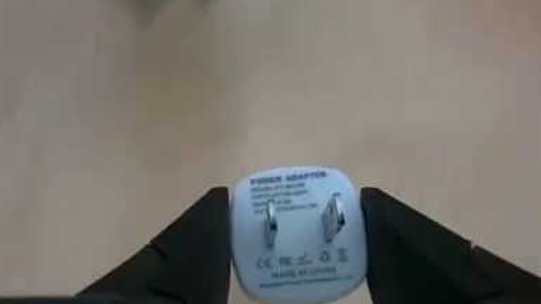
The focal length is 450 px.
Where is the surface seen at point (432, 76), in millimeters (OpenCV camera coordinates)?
(72, -34, 202)

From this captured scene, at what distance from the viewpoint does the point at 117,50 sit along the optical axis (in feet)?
0.653

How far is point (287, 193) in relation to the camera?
0.097 m

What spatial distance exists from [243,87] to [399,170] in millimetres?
73

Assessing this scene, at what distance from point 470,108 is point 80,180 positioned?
165 mm

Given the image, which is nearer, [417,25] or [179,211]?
[179,211]

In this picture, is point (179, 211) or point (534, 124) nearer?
point (179, 211)

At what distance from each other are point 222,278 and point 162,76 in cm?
12.9

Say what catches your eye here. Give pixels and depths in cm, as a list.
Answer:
- small white power adapter (299, 234): 9.4 cm

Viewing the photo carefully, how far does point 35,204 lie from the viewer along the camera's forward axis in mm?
170

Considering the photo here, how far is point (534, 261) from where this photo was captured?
172 millimetres

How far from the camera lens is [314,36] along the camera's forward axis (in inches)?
8.17

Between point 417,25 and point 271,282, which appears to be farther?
point 417,25

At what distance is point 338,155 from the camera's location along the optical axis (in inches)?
7.26

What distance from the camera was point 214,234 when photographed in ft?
0.263

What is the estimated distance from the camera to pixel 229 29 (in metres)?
0.207

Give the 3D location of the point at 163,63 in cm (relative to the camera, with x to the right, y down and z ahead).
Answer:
(-4.8, -4.0, 19.8)

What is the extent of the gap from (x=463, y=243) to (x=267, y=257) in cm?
3.7
